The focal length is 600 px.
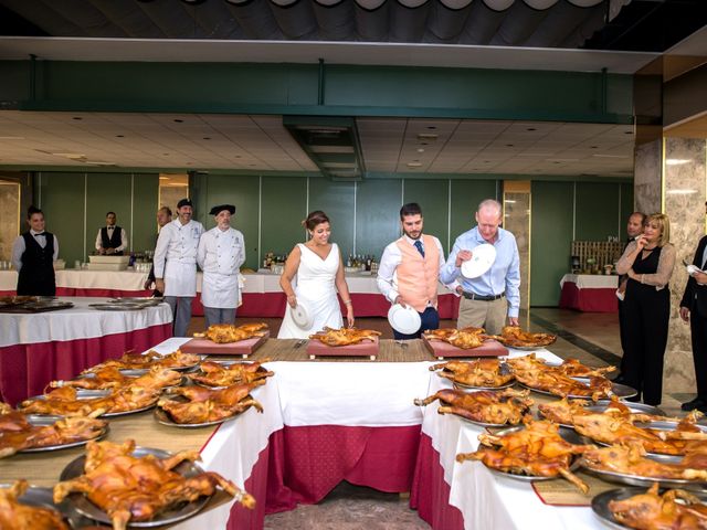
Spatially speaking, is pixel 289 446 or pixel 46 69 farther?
pixel 46 69

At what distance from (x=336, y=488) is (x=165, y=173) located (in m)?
10.4

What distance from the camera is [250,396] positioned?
195 cm

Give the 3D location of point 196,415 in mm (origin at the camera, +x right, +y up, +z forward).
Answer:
(-460, -441, 1744)

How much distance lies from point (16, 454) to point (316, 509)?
1.68 metres

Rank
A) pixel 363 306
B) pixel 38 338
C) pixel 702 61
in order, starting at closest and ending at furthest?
pixel 38 338 < pixel 702 61 < pixel 363 306

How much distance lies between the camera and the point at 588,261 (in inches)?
464

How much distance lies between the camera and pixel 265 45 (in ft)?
17.2

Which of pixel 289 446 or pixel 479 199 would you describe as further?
pixel 479 199

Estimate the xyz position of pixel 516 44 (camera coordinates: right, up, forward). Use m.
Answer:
(1.39, 1.87, 5.07)

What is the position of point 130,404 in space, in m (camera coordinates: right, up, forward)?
(-0.69, -0.43, 1.85)

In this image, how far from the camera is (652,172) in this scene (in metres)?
5.35

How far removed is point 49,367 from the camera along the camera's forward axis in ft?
13.4

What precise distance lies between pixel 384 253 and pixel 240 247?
1.99 m

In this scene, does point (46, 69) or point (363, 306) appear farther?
point (363, 306)

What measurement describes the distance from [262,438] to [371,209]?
34.0ft

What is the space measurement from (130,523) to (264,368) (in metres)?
1.40

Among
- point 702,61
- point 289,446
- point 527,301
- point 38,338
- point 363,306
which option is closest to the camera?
point 289,446

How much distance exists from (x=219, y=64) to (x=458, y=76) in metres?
2.31

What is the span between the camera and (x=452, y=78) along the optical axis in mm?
5754

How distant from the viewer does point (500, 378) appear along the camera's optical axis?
2205 mm

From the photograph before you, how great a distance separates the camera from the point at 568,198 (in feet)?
40.7

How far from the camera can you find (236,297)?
5.40 meters
